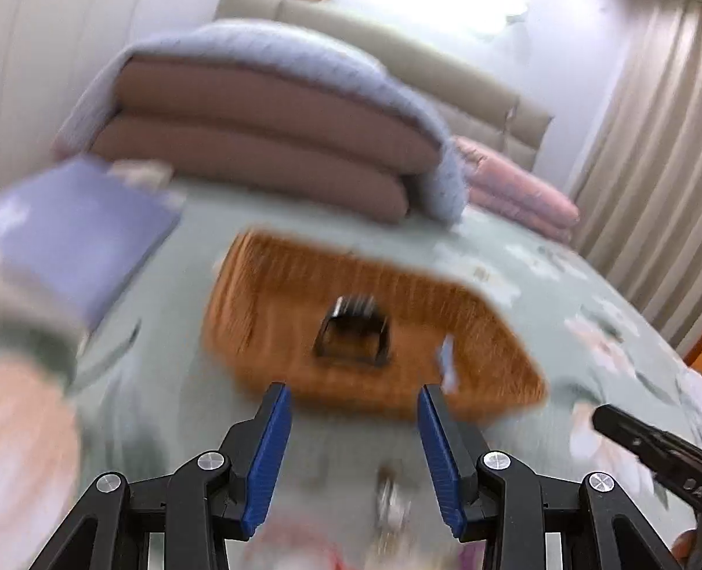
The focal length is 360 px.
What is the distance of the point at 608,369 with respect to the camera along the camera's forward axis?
520 millimetres

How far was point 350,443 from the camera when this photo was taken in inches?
9.83

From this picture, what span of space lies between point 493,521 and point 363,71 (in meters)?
0.673

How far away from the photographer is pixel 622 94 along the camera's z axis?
1596 mm

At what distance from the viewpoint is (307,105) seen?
56.3cm

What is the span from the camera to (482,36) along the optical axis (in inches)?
61.38

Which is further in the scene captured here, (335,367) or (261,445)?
(335,367)

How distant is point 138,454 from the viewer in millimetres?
179

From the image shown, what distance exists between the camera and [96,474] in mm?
153

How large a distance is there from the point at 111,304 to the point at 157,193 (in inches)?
8.58

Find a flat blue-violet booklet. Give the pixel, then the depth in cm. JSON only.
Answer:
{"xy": [75, 239], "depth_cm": 26.8}

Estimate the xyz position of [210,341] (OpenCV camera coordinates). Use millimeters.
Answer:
(-84, 34, 202)

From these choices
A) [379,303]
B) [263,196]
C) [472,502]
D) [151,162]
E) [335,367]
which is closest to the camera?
[472,502]

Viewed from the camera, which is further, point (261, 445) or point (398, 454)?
point (398, 454)

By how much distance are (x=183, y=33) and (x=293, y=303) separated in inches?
20.31

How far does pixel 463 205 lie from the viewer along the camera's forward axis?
80.0 cm

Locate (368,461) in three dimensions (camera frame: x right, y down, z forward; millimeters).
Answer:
(12, 129, 240)

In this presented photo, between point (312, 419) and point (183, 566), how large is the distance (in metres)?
0.221
